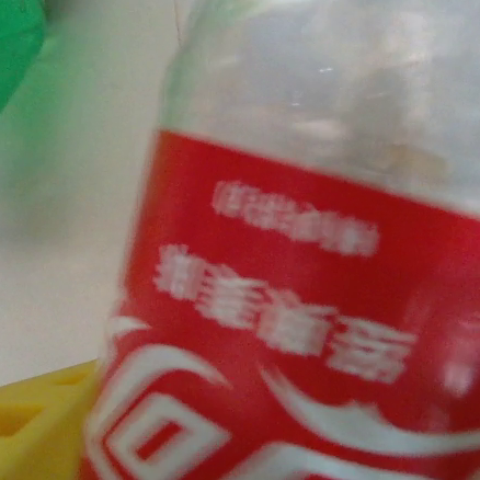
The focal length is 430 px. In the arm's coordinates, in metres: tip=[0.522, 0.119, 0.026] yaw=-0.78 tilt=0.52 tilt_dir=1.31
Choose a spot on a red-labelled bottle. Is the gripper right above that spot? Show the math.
Red-labelled bottle: at (353, 294)
Where the gripper would land: (291, 382)
Offset right in the picture ~ 0.018 m
Offset up in the picture ~ 0.026 m
Picture right, in the arm's axes = (cos(yaw), sin(yaw)) = (cos(-0.78), sin(-0.78)) = (0.711, -0.703)
Picture up, in the arm's axes = (-sin(yaw), cos(yaw)) = (0.703, 0.711)
Move = offset right * picture right + offset up * picture up = 0.018 * (0.711, -0.703) + 0.026 * (0.703, 0.711) = (0.031, 0.006) m
Goal = tip + move = (0.522, 0.119) + (0.031, 0.006) = (0.553, 0.125) m
Distance to move = sqrt(0.031**2 + 0.006**2) = 0.032 m
Lined up (within 0.02 m)? 0.032 >= 0.02, so no
